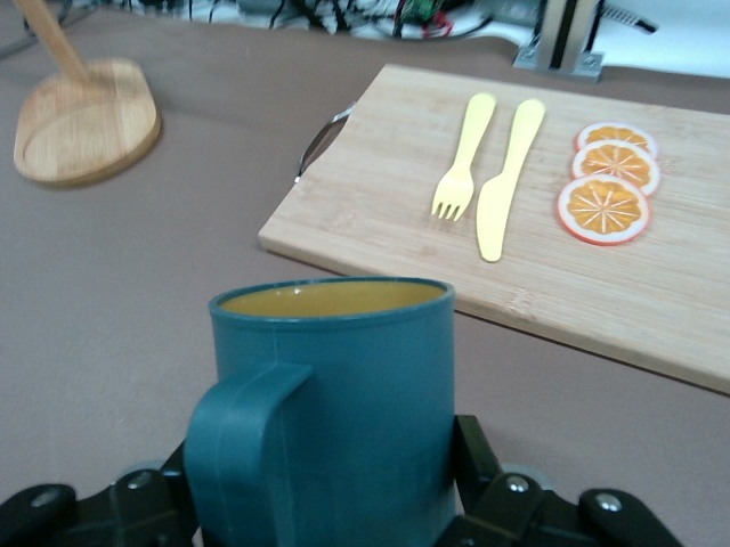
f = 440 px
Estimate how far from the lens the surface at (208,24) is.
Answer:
The camera is separated from the surface at (208,24) by 57.9 cm.
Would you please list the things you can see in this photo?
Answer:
I can see a mug, black gripper fingers, a cutting board, a toy fork and knife, three citrus slices, a wooden item with a post on a rounded base, and some cables and electronics.
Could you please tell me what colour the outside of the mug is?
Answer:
Teal blue.
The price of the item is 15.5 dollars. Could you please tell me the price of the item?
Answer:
The price of the item is 15.5 dollars.
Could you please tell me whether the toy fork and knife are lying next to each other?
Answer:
Yes, they are.
